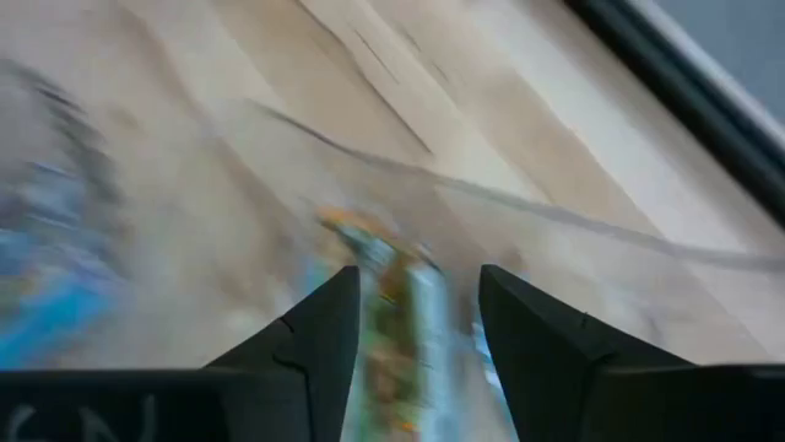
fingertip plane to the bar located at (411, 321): 7.7 cm
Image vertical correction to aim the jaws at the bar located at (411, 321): down
